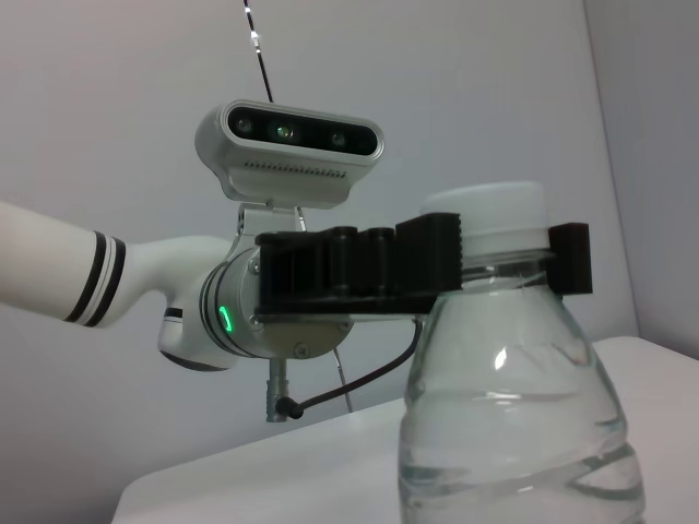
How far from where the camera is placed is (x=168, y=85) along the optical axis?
68.6 cm

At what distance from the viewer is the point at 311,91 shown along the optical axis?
0.714m

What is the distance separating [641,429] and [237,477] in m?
0.376

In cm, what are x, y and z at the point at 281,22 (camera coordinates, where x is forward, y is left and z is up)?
(70.0, 7.9, 25.4)

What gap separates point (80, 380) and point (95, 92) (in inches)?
11.80

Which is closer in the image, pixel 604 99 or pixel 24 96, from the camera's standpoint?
pixel 24 96

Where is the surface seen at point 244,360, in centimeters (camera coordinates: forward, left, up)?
(73.7, 12.5, -10.8)

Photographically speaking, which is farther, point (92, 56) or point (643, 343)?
point (643, 343)

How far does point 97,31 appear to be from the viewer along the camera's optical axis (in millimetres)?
668

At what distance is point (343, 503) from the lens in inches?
22.03

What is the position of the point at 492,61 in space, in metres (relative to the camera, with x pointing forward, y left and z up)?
(0.741, -0.150, 0.225)

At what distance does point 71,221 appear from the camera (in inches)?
26.94

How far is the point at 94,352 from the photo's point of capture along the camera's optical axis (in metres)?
0.703

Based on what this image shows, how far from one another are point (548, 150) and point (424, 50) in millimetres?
184

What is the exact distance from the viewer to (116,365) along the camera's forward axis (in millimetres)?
710

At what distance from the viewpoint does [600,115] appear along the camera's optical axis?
2.528 feet

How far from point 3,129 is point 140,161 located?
131 millimetres

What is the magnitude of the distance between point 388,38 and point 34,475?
602 mm

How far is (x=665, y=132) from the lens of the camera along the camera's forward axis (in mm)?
663

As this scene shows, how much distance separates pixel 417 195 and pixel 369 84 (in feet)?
0.438
